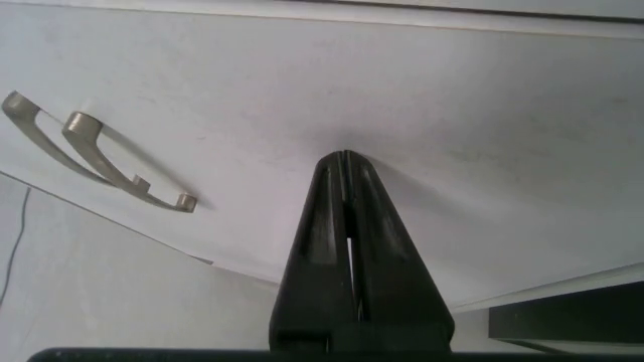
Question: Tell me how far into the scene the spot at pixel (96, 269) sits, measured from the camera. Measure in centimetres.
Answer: 98.5 centimetres.

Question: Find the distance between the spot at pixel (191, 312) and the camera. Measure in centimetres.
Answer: 88.4 centimetres.

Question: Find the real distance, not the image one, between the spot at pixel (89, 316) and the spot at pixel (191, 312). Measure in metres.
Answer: 0.318 metres.

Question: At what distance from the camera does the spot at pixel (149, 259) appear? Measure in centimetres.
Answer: 96.4 centimetres.

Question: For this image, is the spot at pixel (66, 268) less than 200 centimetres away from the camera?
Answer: Yes.

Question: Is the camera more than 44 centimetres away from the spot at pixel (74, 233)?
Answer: Yes.

